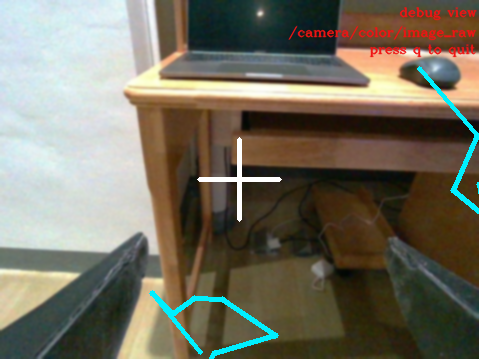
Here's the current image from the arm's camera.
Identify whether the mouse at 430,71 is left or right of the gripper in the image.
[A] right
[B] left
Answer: [A]
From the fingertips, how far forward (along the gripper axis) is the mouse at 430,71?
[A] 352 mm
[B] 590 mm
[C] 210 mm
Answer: [A]
